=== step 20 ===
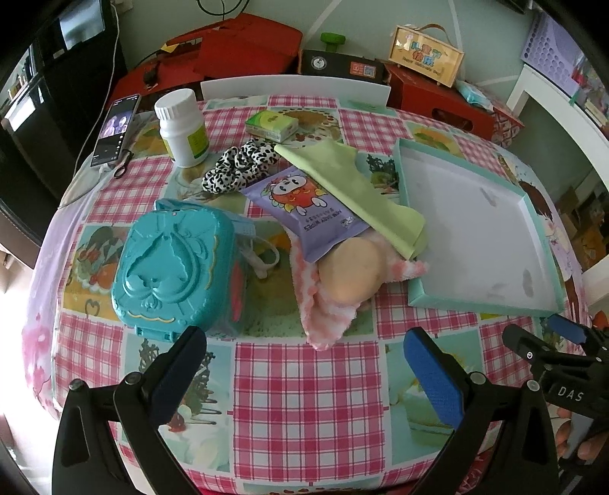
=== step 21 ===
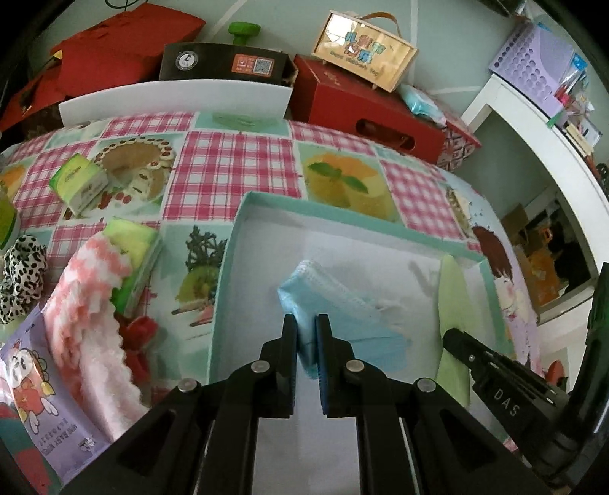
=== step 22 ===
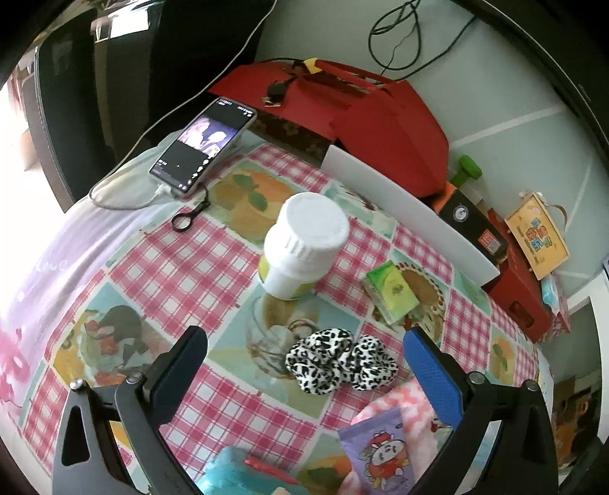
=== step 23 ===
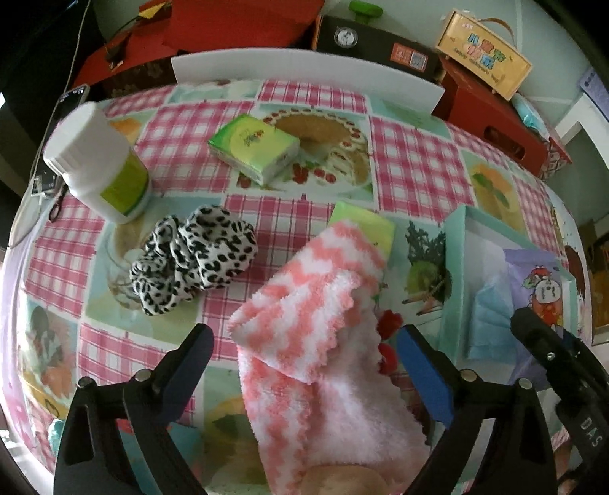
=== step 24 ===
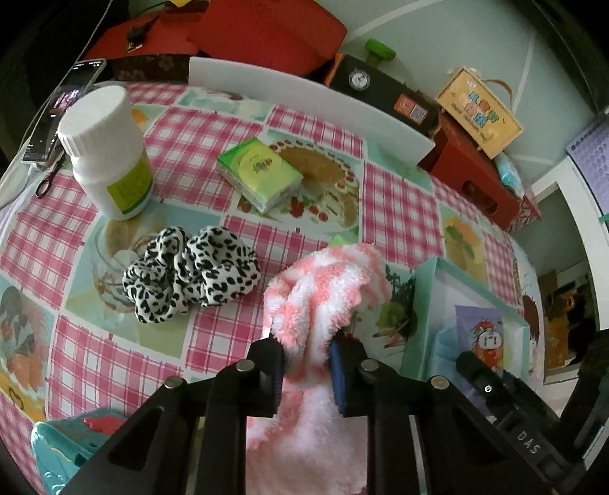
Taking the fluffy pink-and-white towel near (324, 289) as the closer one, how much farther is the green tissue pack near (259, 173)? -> About 7.1 centimeters further away.
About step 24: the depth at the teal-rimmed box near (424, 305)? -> The depth is 18.2 centimeters.
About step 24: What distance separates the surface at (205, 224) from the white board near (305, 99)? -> It comes to 23.6 centimeters.
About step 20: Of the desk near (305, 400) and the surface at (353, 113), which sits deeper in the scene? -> Probably the surface at (353, 113).
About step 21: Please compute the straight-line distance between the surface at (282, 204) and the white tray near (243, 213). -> About 3.0 centimeters.
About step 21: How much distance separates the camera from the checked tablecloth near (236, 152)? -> Close to 21.5 centimeters.
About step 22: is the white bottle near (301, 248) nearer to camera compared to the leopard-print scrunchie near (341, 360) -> Yes.
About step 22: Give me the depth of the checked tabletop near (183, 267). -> Depth: 20.8 centimeters.
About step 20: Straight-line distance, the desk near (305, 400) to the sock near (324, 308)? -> Around 7.6 centimeters.
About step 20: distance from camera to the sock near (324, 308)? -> About 17.6 centimeters from the camera.
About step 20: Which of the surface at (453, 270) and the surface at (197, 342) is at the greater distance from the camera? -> The surface at (453, 270) is the farther one.
